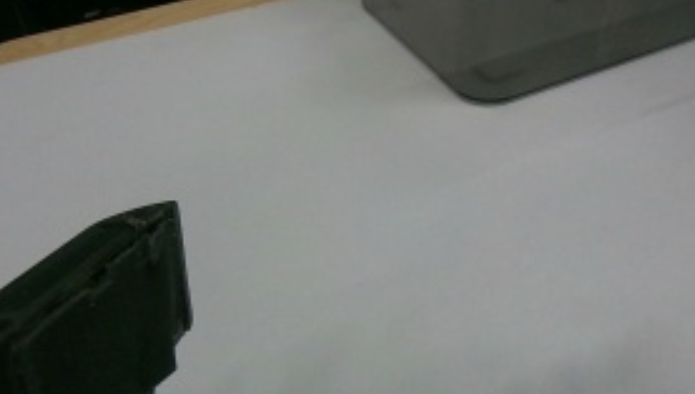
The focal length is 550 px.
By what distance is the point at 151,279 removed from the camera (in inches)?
3.24

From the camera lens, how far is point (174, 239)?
89 mm

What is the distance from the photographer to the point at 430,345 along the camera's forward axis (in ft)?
0.58

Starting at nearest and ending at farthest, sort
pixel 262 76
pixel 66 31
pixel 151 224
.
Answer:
pixel 151 224
pixel 262 76
pixel 66 31

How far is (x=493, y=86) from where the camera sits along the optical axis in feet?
0.87

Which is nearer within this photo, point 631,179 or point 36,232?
point 631,179

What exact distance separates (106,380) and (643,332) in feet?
0.52

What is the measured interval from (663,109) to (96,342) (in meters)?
0.26

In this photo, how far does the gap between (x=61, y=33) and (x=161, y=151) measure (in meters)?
0.25

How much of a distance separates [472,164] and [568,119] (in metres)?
0.06

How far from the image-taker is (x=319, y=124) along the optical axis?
0.28 metres

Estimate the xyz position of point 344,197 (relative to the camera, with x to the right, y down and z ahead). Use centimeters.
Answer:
(-0.1, 0.0, 23.5)

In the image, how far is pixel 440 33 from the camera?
0.894ft

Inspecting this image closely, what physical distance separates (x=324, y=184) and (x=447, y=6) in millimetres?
102

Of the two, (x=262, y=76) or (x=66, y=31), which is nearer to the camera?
(x=262, y=76)

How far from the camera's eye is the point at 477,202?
0.22 m

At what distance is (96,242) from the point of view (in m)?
0.08

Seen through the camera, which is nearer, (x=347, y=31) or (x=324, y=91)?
(x=324, y=91)

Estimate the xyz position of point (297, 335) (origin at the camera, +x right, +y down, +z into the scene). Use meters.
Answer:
(-0.017, 0.047, 0.187)

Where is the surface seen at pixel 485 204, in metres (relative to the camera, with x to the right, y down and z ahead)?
(0.057, 0.003, 0.220)

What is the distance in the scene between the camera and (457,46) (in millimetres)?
259

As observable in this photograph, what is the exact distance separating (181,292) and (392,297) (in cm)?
11.2

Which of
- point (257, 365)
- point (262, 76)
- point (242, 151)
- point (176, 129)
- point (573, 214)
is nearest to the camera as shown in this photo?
point (257, 365)
